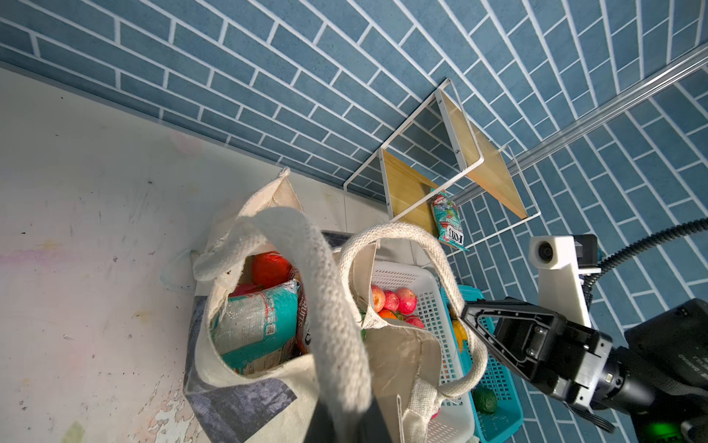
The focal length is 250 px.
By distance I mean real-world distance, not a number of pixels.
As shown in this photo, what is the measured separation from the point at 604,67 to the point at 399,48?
49.5 centimetres

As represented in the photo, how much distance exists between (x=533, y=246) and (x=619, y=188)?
0.631 m

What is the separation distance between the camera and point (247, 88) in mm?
461

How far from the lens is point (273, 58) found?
0.423 metres

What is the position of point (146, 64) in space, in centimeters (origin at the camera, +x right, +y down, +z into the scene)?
(-31.9, -26.8, 40.0)

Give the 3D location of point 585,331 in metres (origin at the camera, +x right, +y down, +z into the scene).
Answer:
(0.209, 0.072, 0.214)

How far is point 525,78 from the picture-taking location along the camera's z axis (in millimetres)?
546

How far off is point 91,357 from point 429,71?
27.15 inches

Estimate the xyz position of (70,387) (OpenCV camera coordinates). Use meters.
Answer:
(-0.322, 0.158, 0.290)

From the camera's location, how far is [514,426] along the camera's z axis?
66.0 cm

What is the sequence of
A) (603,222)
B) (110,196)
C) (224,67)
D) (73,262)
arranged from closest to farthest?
(73,262)
(110,196)
(224,67)
(603,222)

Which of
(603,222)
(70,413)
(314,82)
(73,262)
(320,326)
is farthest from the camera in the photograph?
(603,222)

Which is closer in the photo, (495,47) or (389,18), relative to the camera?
(389,18)

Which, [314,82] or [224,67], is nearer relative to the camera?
[224,67]

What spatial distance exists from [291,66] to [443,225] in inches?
18.62

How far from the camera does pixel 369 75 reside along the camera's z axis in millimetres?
479

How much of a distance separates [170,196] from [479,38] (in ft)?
2.019

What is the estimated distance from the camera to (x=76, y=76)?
1.308 feet

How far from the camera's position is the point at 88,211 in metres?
0.361

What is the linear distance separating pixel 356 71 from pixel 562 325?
0.477m

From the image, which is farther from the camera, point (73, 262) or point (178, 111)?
point (178, 111)

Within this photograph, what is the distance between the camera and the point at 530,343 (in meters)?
0.231

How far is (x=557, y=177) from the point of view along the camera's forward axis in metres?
0.731
